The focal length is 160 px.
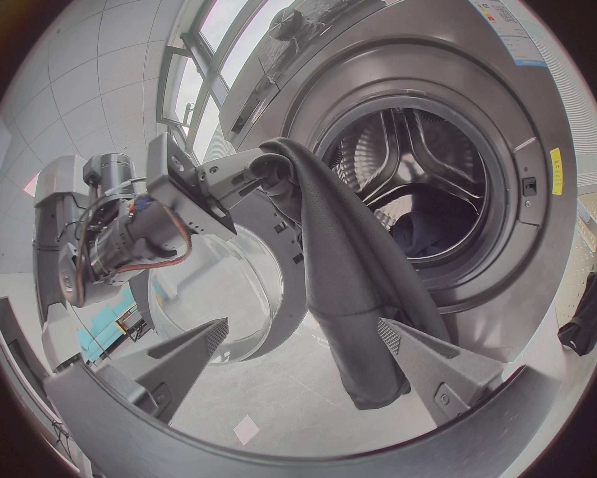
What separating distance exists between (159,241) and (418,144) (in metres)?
0.538

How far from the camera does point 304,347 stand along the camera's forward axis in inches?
21.92

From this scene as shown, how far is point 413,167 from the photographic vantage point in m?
0.364

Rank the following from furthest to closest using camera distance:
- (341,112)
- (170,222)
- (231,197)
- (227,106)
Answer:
(227,106), (341,112), (231,197), (170,222)

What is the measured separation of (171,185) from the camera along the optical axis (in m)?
0.073

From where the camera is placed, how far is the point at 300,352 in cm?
54.0

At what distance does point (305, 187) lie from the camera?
0.105 m

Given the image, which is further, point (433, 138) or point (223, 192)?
point (433, 138)

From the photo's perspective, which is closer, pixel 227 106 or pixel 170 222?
pixel 170 222

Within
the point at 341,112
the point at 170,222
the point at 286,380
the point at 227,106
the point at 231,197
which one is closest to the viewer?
the point at 170,222

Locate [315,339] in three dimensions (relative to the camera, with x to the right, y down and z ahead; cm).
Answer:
(6.7, 39.2, 56.7)

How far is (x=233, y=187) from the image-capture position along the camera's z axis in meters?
0.114

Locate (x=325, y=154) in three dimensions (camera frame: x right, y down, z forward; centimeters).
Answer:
(4.4, -13.7, 24.0)

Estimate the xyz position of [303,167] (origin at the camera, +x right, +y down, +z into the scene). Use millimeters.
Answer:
(3, -49, 104)

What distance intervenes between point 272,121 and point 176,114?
297.2 centimetres

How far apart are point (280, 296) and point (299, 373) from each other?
0.351 metres

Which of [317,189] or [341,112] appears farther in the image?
[341,112]

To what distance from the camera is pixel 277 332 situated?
0.346 m

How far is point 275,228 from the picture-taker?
321 millimetres

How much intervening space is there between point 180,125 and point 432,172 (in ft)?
10.242

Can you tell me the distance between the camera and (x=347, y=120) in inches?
7.20

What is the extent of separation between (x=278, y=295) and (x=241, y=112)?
0.390 metres

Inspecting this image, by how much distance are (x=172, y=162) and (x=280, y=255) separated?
0.270 meters
